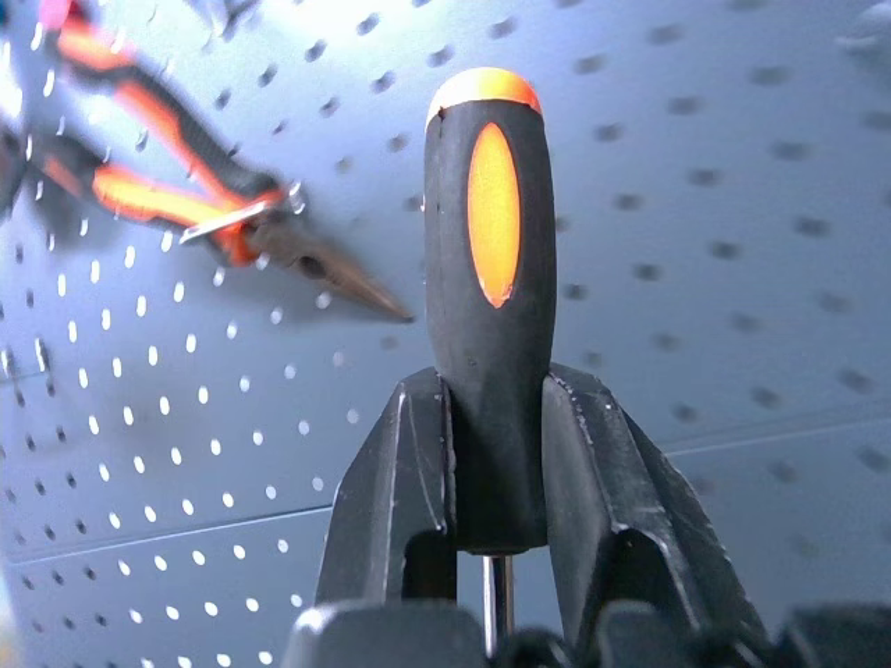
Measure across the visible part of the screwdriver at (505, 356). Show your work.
Physical span ~ 1.9 cm
Edge pixels: (435, 358), (550, 355)
Span in the image = sqrt((550 - 435)**2 + (358 - 355)**2) = 115 px
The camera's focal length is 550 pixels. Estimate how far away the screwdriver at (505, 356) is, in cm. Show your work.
Depth = focal length * physical span / span in the image = 550 * 1.9 / 115 = 9.1 cm
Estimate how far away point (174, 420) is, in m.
0.240
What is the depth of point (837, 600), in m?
0.169
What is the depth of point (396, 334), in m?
0.202
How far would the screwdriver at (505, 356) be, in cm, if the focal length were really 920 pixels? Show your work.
Depth = focal length * physical span / span in the image = 920 * 1.9 / 115 = 15.2 cm
